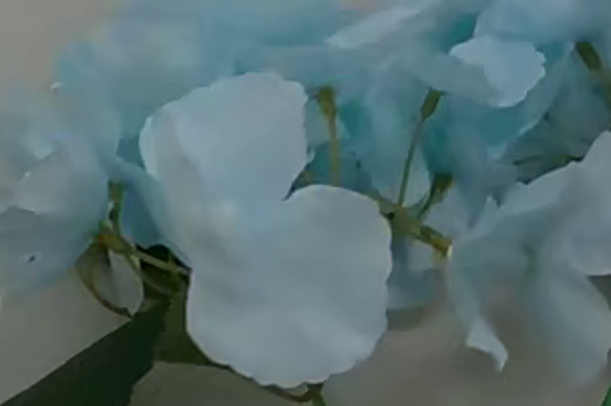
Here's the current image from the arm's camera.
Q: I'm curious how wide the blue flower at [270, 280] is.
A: 3.6 centimeters wide.
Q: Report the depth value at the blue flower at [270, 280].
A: 14.6 centimeters, roughly.
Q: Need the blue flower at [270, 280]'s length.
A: Somewhere around 6.0 centimeters.
